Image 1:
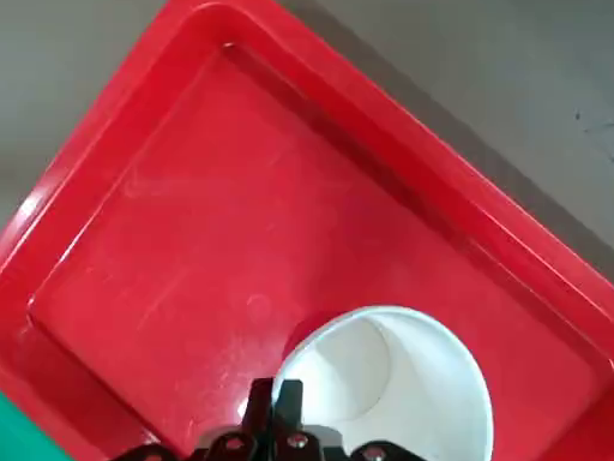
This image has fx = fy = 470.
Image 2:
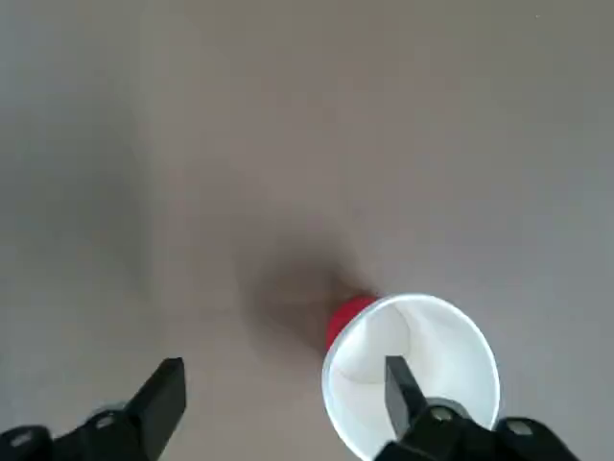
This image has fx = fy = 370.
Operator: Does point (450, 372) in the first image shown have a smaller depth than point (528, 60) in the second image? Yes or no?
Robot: yes
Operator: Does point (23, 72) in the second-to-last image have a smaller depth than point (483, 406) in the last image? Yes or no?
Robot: no
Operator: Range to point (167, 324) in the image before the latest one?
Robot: 27.5 centimeters
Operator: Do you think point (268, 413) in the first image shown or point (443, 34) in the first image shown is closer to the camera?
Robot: point (268, 413) in the first image shown
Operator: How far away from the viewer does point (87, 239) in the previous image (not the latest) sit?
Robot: 27.8 centimeters
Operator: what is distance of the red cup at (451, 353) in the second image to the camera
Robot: 19.3 centimeters
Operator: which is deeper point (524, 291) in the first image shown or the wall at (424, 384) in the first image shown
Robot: point (524, 291) in the first image shown
